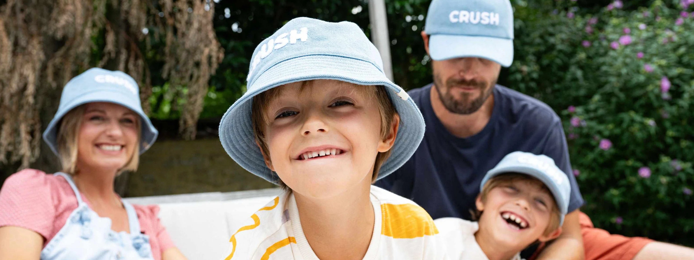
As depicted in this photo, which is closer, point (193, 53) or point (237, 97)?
point (193, 53)

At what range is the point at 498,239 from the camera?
2202 millimetres

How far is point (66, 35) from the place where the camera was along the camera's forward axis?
351 centimetres

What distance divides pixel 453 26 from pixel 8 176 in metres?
3.26

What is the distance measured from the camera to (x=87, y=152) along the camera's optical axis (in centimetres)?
231

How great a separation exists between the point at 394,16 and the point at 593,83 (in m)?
2.03

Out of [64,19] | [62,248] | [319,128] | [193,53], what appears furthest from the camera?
[193,53]

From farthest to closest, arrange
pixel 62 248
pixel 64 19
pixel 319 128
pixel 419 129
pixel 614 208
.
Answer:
pixel 614 208 → pixel 64 19 → pixel 62 248 → pixel 419 129 → pixel 319 128

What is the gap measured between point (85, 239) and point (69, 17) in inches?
69.8

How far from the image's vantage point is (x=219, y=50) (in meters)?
4.09

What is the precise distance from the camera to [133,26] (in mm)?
3819

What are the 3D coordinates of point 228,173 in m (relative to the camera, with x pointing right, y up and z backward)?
(-1.23, -0.45, -5.63)

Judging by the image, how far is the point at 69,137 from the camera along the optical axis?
2.33 meters

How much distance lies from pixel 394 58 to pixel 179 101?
2284 mm

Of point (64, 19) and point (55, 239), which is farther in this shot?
point (64, 19)

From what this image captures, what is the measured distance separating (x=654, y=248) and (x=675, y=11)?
374 centimetres

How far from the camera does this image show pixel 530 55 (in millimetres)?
5520

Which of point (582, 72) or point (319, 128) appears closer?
point (319, 128)

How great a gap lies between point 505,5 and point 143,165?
13.6ft

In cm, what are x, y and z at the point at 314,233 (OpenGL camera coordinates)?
(-9, -30, -153)

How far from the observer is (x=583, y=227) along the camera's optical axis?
2.68 m

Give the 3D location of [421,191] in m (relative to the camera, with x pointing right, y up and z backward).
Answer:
(0.34, -0.28, -2.45)

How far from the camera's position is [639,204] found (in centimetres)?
460
